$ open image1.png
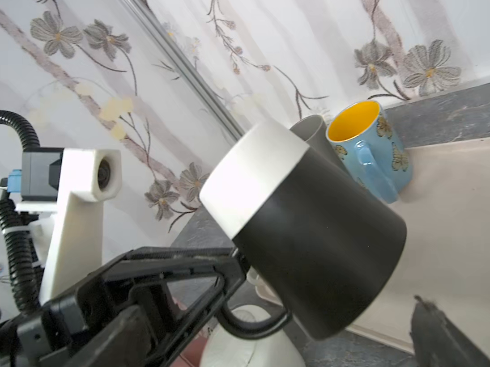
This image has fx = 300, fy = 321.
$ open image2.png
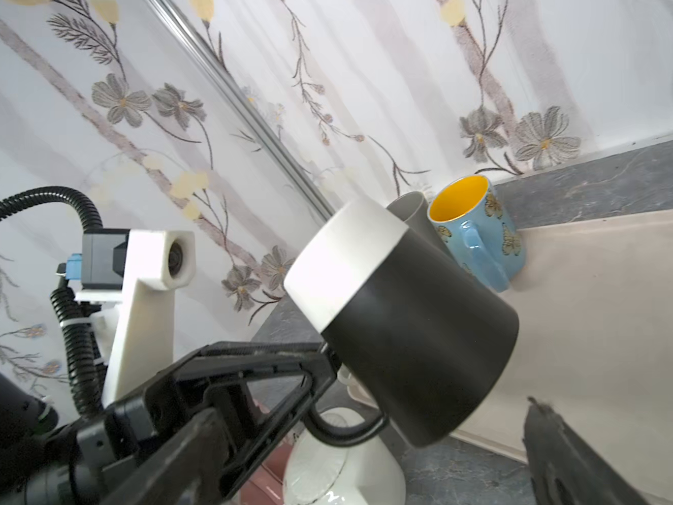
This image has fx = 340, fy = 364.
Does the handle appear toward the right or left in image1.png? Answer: right
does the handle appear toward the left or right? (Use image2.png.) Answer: right
